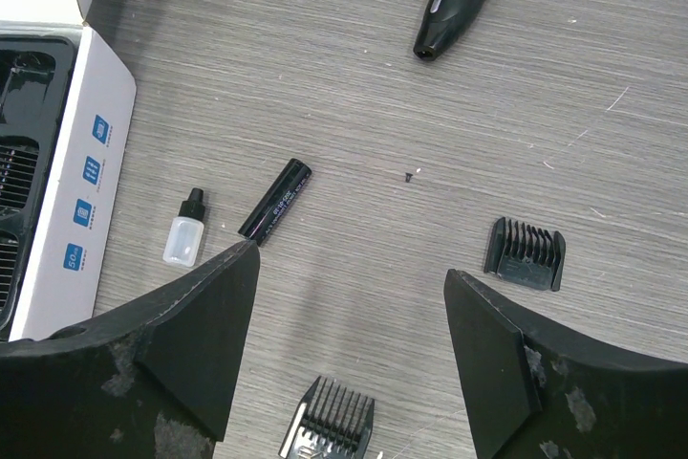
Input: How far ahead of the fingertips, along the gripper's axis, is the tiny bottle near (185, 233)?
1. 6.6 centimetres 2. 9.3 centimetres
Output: 2. 9.3 centimetres
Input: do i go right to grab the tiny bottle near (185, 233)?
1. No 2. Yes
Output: 1. No
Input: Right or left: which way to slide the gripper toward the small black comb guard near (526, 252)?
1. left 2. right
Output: 2. right
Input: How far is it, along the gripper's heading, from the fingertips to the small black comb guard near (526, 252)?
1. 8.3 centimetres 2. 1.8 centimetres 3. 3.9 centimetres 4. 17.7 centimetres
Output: 1. 8.3 centimetres
